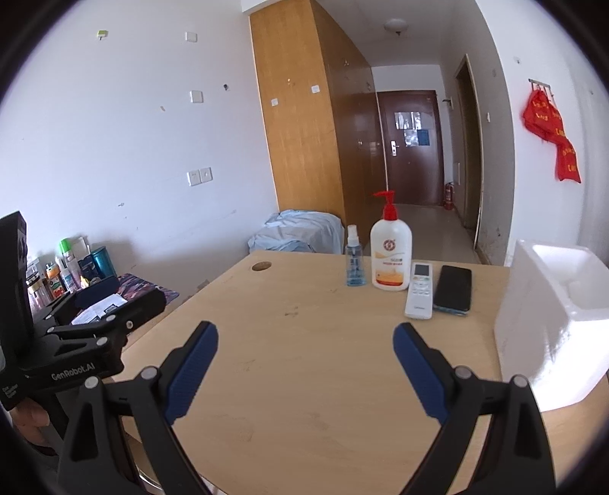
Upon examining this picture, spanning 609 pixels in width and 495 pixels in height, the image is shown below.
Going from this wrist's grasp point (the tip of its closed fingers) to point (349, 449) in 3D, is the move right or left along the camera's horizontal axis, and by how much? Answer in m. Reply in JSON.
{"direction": "right", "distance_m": 0.048}

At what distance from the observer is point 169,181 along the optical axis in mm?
1050

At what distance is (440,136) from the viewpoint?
9.768 feet

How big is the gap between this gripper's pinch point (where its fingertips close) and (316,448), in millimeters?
190

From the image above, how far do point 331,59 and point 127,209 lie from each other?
6.005ft

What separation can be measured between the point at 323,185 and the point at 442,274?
141.9 centimetres

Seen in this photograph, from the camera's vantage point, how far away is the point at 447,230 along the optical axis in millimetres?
2545

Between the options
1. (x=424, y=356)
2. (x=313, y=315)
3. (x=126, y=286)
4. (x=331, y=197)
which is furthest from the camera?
(x=331, y=197)

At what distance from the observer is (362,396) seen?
25.7 centimetres

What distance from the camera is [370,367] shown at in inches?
11.68

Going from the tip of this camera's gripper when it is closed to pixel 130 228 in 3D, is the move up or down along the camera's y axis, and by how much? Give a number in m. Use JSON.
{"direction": "up", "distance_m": 0.183}

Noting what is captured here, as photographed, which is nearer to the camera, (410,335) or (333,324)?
(410,335)

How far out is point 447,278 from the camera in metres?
0.431

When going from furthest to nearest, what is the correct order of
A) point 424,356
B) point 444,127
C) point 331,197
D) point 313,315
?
point 444,127 > point 331,197 > point 313,315 > point 424,356

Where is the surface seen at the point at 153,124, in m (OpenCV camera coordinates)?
(-0.794, -0.705, 0.874)

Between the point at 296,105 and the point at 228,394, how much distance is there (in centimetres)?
182.7

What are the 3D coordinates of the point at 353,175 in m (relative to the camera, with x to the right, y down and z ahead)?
(0.417, -0.727, 1.915)

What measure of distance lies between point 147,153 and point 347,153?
57.60 inches

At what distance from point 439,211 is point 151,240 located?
12.306ft

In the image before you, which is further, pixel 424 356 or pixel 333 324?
pixel 333 324

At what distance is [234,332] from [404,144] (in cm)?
400.0

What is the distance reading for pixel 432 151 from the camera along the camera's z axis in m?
3.165

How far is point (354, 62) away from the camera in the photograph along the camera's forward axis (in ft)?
6.421

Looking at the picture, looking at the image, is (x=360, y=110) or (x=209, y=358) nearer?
(x=209, y=358)

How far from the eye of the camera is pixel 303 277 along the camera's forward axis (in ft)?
1.839

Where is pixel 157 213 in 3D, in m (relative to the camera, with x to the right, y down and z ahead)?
(-0.760, -0.237, 1.016)

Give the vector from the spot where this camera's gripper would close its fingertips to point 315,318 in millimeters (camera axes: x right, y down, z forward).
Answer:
(18, 72, 290)
